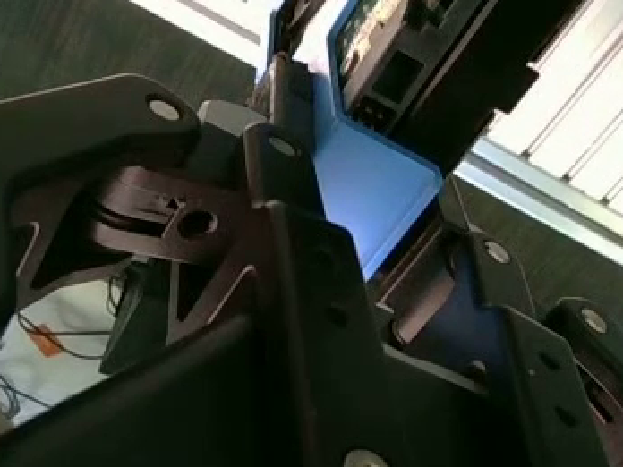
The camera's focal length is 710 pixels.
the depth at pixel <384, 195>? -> approx. 5 inches
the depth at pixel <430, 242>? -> approx. 5 inches
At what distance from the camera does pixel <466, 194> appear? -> approx. 59 inches
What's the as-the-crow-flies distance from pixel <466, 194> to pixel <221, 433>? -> approx. 57 inches
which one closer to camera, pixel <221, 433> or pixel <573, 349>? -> pixel <221, 433>
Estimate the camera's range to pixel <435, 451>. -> approx. 3 inches
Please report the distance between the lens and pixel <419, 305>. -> approx. 5 inches
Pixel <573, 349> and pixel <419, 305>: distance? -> approx. 1 inch
